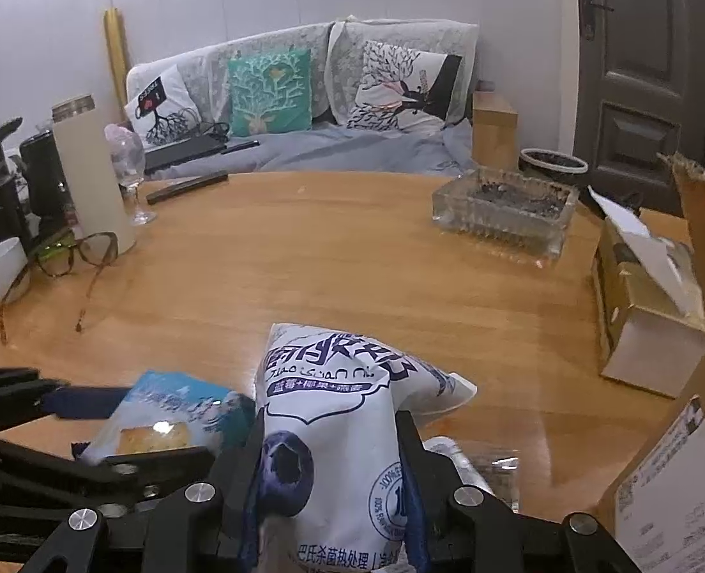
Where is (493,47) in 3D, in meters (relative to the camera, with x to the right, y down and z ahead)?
(0.608, -1.020, 1.369)

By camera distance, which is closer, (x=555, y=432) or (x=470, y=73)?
(x=555, y=432)

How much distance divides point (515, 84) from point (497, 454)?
1.696 meters

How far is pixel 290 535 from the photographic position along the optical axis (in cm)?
9.2

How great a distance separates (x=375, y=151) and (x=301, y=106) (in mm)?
509

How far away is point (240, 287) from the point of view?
1.138 ft

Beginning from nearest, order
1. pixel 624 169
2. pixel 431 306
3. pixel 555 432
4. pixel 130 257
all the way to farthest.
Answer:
pixel 555 432 → pixel 431 306 → pixel 130 257 → pixel 624 169

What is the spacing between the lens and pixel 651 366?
20.3 cm

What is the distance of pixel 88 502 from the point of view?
8.5 cm

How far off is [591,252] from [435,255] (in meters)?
0.188

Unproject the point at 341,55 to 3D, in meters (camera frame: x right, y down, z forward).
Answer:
(-0.031, -0.966, 1.437)

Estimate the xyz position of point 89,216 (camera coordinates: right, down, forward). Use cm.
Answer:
(-32.3, -9.4, 40.3)

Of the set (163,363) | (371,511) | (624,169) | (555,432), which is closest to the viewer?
(371,511)

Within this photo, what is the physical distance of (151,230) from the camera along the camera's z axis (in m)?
0.490

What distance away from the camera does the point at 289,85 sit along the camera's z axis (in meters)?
1.449

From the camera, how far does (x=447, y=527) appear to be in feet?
0.227

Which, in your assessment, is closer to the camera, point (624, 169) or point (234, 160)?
point (234, 160)

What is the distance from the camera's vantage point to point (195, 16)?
5.096ft

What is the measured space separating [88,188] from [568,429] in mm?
528

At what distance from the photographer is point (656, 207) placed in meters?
1.671

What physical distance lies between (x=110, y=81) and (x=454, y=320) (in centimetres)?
238.6

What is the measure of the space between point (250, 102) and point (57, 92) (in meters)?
1.073

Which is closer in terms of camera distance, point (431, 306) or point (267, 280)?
point (431, 306)
